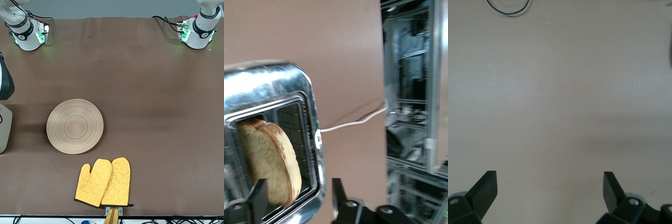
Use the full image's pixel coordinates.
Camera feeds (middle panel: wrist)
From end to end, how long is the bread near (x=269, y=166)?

approx. 10.4 cm

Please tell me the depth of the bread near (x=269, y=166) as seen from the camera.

approx. 20.5 cm

